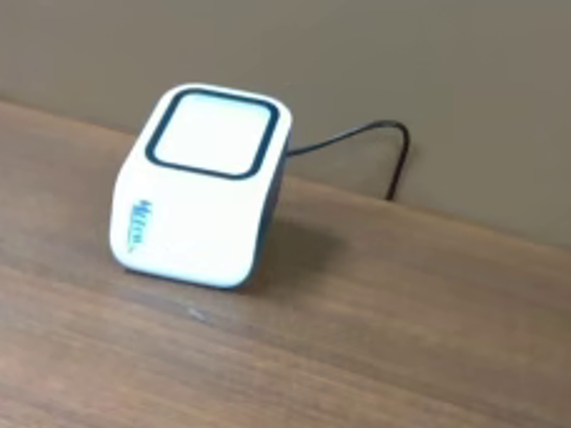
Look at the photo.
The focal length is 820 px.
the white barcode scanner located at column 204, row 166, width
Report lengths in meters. Approximately 0.094 m
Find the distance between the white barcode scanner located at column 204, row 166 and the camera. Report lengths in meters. Approximately 0.496 m
